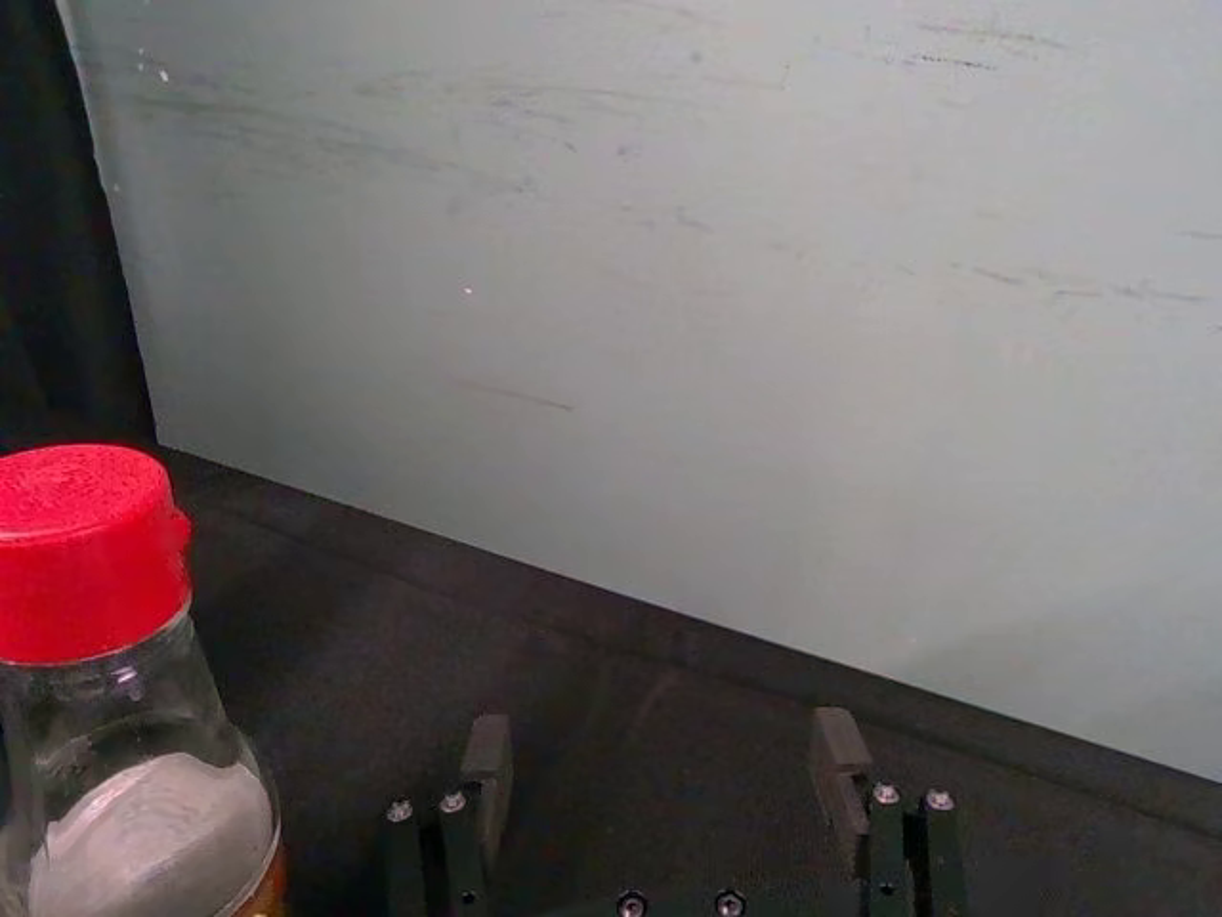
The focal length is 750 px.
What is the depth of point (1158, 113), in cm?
46.9
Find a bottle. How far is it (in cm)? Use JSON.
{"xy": [142, 812], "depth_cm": 12.4}
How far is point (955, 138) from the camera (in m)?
0.510
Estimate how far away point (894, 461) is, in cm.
61.5
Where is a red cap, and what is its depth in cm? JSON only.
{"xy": [96, 533], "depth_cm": 10.5}
